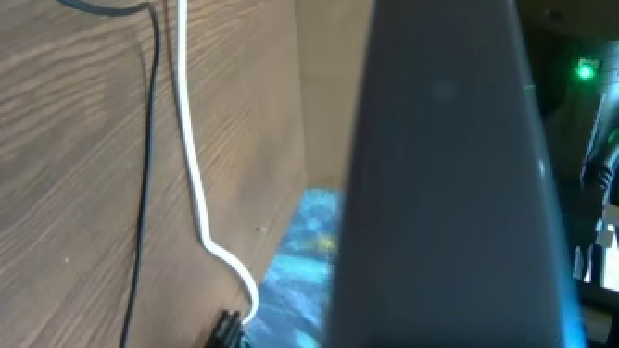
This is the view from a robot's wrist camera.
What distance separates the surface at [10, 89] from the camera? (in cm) 36.5 cm
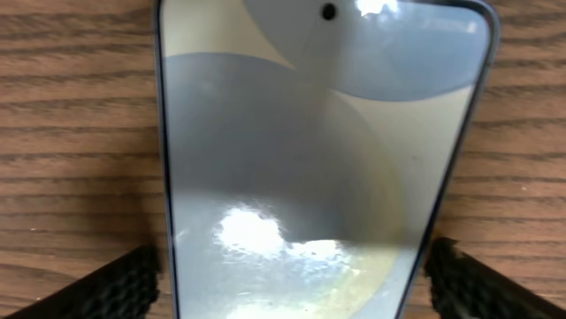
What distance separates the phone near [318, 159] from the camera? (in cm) 7.5 cm
